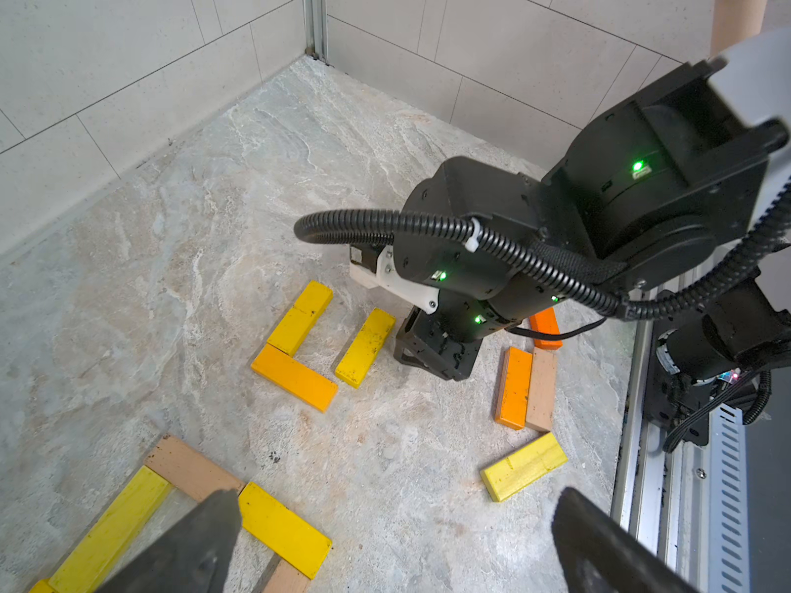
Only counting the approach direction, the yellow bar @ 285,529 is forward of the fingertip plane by 11.1 cm.
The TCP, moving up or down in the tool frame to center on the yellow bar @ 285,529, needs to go 19.6 cm down.
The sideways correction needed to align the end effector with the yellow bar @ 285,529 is 9.4 cm to the left.
